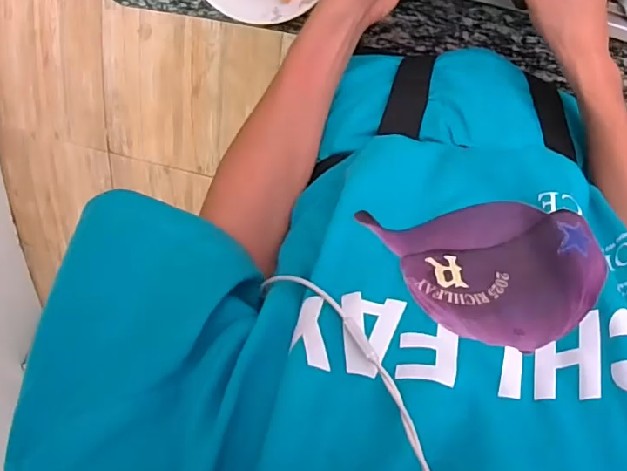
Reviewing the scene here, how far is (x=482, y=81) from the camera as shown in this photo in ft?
1.450

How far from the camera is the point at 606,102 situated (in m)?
0.359

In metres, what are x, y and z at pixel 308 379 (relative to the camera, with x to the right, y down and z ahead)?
(-0.004, 0.065, 0.237)

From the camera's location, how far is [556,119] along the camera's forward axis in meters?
0.433

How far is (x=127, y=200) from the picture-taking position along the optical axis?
0.352m

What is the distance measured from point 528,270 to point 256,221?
0.673ft

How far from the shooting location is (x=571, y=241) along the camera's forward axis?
26.4cm

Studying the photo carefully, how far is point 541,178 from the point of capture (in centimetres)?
31.5

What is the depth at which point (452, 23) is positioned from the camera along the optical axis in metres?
0.530

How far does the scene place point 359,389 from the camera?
0.234 metres

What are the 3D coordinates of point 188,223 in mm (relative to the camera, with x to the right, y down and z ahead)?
(-86, -6, 361)

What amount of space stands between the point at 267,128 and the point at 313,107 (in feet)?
0.135

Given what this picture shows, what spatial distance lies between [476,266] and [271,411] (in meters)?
0.136

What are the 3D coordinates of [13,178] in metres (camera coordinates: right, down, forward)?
(-1.168, -0.171, 1.811)

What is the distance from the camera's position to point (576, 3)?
0.359m
